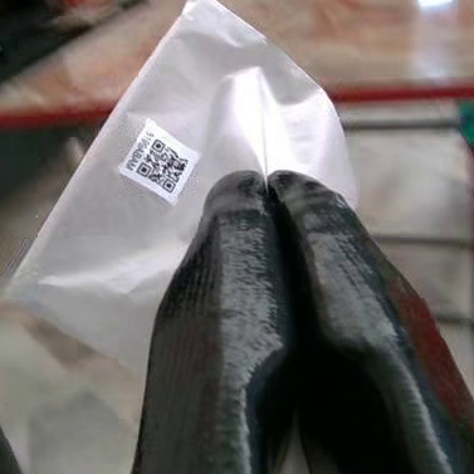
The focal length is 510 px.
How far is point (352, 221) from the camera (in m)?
0.071
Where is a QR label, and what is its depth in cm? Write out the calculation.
Location: (160, 161)
Opposite edges: (132, 145), (187, 178)
Apparent span = √((187 − 132)² + (178 − 145)²) = 64 px
Real span ≈ 1.4 cm
Distance from the camera = focal length × real span ÷ apparent span = 510 × 1.4 ÷ 64 = 11.2 cm
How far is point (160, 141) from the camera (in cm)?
11.6
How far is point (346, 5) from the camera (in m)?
0.628
